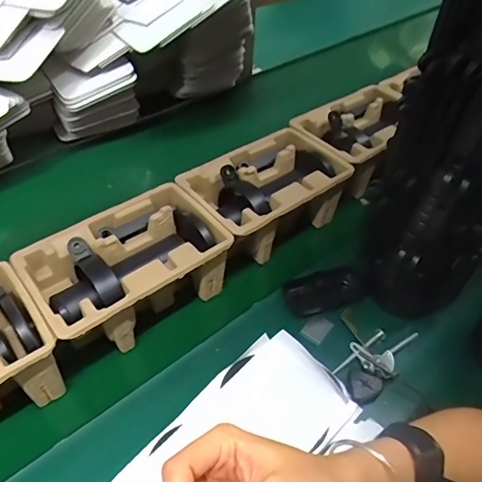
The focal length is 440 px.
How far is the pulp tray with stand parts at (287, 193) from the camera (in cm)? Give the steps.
Endpoints: (229, 253), (351, 175)
True size ≈ 21.4 cm
Apparent size = √((351 − 229)² + (253 − 175)²) = 145 px
Depth = focal length × true size ÷ apparent size = 440 × 21.4 ÷ 145 = 64.9 cm
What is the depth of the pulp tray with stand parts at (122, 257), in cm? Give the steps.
Endpoints: (46, 322), (214, 219)
True size ≈ 24.8 cm
Apparent size = √((214 − 46)² + (322 − 219)²) = 197 px
Depth = focal length × true size ÷ apparent size = 440 × 24.8 ÷ 197 = 55.4 cm
